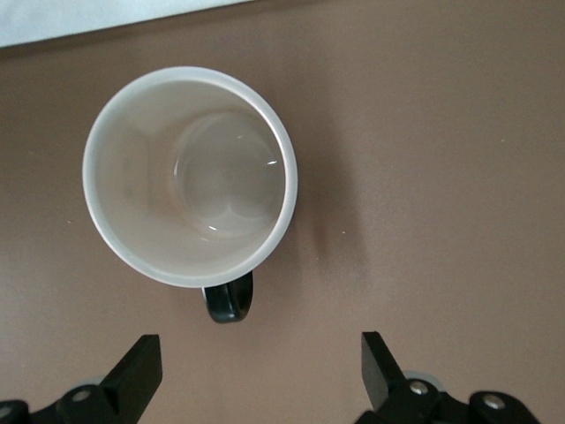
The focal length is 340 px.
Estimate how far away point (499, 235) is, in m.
0.229
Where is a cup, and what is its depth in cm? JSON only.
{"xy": [191, 177], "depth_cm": 23.4}
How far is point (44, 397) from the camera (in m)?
0.260
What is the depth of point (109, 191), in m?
0.163
